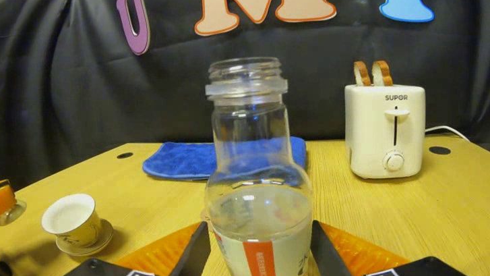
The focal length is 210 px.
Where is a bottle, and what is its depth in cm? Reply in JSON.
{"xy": [259, 189], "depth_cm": 9.4}
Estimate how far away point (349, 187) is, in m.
0.302
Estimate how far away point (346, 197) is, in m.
0.276
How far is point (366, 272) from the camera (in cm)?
7.6
